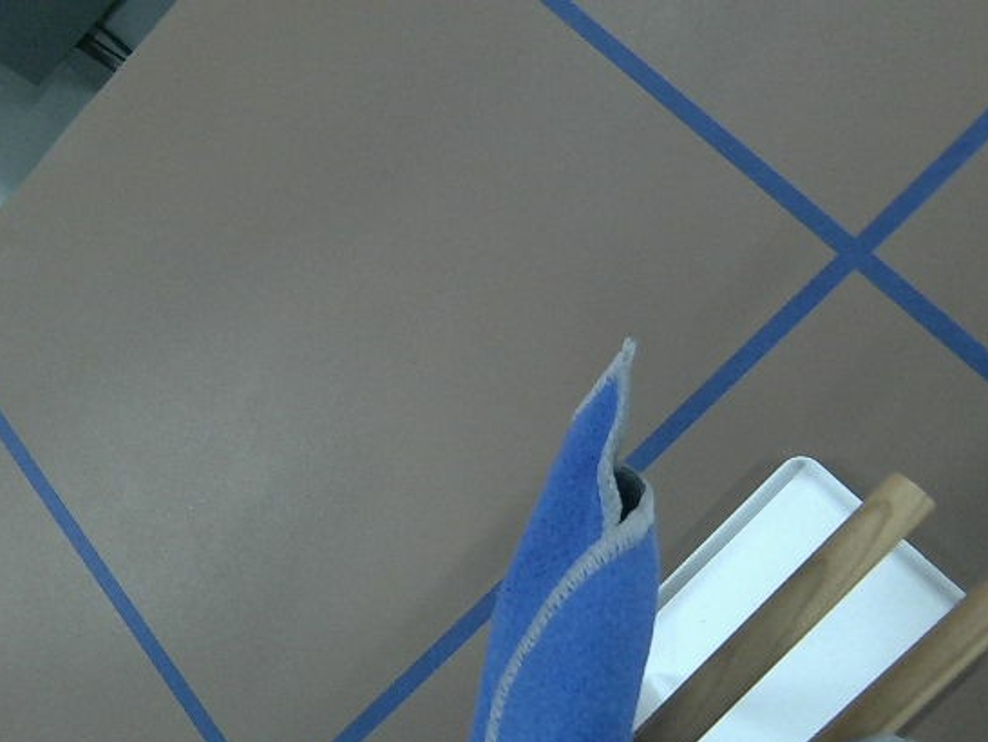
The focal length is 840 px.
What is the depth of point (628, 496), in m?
0.20
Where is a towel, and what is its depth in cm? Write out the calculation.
Pixel: (572, 616)
Edges: (497, 596), (652, 625)
Apparent span = √((652 - 497)² + (625 - 596)²) = 158 px
Actual span ≈ 3.6 cm
Depth = focal length × actual span / apparent span = 840 × 3.6 / 158 = 19.1 cm
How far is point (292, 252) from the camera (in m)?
0.46
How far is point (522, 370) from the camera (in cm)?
41.9
